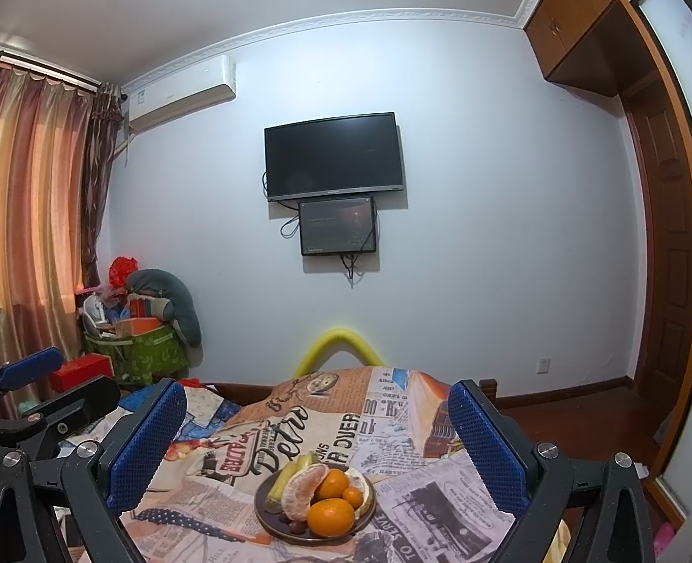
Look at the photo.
What's the z-distance of the surface at (x=368, y=99) from the camera? Use a full sentence. -> The camera is separated from the surface at (x=368, y=99) by 5.1 feet.
The surface at (x=278, y=274) to the surface at (x=356, y=510), how far? Use a full sentence. -> distance from the surface at (x=278, y=274) to the surface at (x=356, y=510) is roughly 4.8 feet
Ranking the surface at (x=316, y=238) and the surface at (x=356, y=510) by distance from the camera, which comes out farther? Use a full sentence. -> As for the surface at (x=316, y=238) and the surface at (x=356, y=510), the farther away is the surface at (x=316, y=238).
Tell me the distance from the viewpoint to the surface at (x=561, y=327). Use a full sentence. -> Relative to the camera, the surface at (x=561, y=327) sits at a depth of 5.1 feet.
Judging from the image, how far is the surface at (x=143, y=350) from the surface at (x=561, y=327)? Use a full sentence. -> Between the surface at (x=143, y=350) and the surface at (x=561, y=327), the distance is 7.9 feet.
